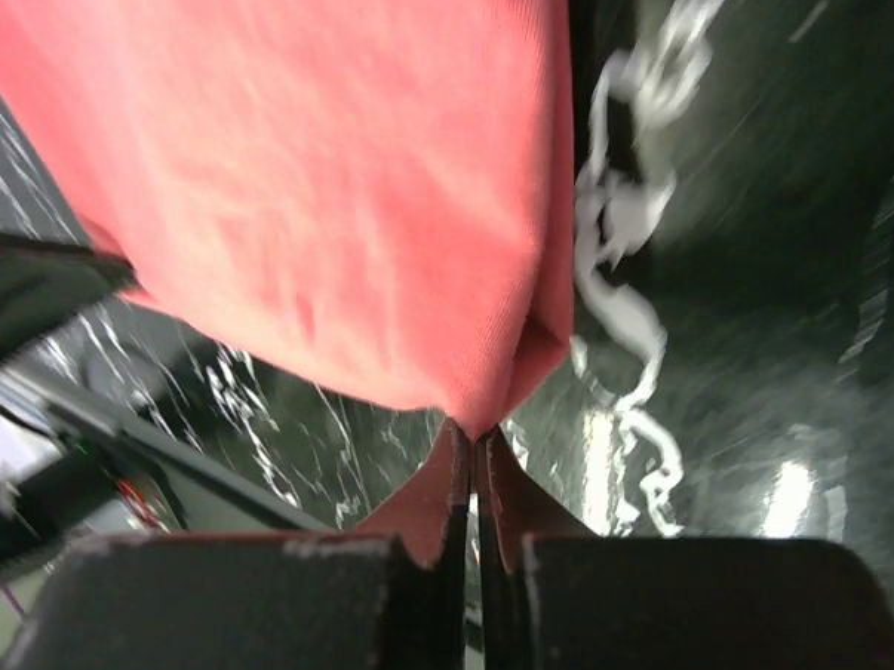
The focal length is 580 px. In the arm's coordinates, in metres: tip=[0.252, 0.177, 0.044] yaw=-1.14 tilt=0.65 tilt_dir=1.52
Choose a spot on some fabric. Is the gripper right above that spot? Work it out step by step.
Fabric: pixel (328, 180)
Where the gripper would land: (542, 366)
Error right in the image ≈ -0.066 m
Error up in the image ≈ 0.049 m
Image right, in the arm's axes = (cos(yaw), sin(yaw)) = (cos(-1.14), sin(-1.14)) = (0.418, -0.909)
Image up, in the arm's axes = (-sin(yaw), cos(yaw)) = (0.909, 0.418)
Move = error right × image right + error up × image up = -0.066 × (0.418, -0.909) + 0.049 × (0.909, 0.418) = (0.017, 0.080) m
Goal = tip + move = (0.252, 0.177) + (0.017, 0.080) = (0.269, 0.257) m
Length of the move = √(0.017² + 0.080²) = 0.082 m
Lined up (within 0.02 m)? 0.082 ≥ 0.02, so no
